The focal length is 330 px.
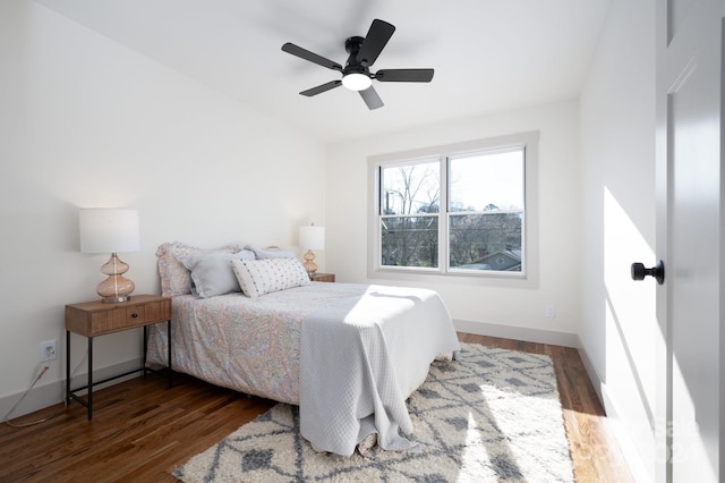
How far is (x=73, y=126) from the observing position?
236cm

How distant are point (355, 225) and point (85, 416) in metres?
3.46

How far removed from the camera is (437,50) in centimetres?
262

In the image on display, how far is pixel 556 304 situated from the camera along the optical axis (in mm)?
3551

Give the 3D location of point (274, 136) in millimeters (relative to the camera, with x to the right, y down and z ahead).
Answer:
(-1085, -1294, 4117)

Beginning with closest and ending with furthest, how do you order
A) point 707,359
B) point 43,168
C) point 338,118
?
point 707,359, point 43,168, point 338,118

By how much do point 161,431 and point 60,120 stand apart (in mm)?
2165

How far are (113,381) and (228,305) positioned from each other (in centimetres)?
115

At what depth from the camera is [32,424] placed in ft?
6.53

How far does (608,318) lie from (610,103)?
1357 millimetres

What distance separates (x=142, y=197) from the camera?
2754 mm

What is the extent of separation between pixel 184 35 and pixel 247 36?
1.56ft

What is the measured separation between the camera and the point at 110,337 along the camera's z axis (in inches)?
101

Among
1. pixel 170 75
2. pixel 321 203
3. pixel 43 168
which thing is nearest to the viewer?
pixel 43 168

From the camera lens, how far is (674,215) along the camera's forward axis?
843 mm

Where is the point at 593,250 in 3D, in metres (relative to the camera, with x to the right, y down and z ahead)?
(1.85, 0.07, 2.67)

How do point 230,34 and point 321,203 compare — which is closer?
point 230,34

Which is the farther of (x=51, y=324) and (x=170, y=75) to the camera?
(x=170, y=75)

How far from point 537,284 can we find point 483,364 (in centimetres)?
128

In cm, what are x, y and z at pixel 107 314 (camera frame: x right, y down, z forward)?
(-163, 47, 212)

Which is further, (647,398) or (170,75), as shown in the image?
(170,75)

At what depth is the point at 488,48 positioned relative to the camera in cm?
259

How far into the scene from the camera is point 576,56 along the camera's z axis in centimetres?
271
